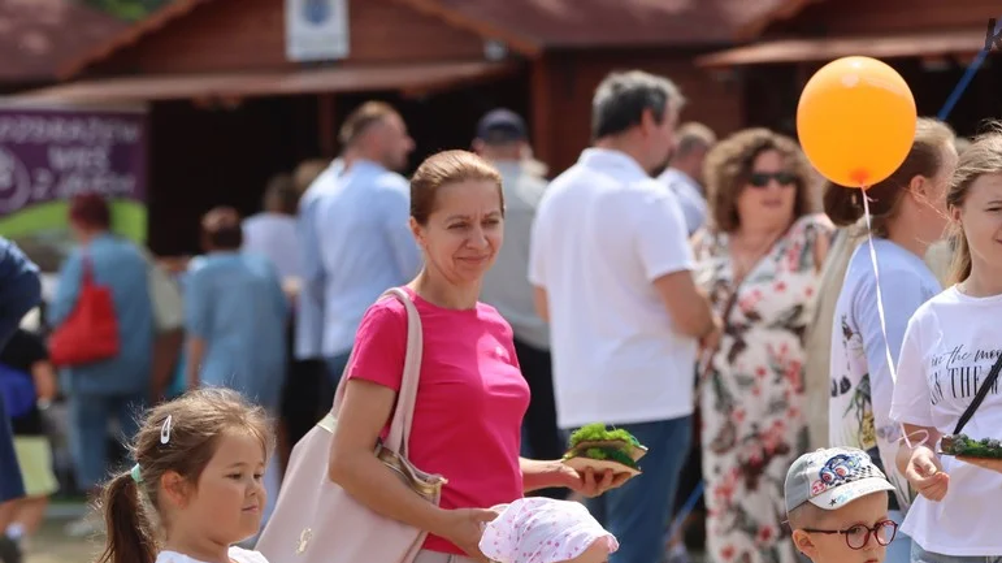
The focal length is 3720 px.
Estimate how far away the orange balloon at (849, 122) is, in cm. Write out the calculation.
Endpoints: (860, 56), (860, 189)
Physical span ≈ 32.0 cm
Span in the image = 189 - 56 = 133 px
Depth = focal length * physical span / span in the image = 3720 * 32.0 / 133 = 895.0 cm
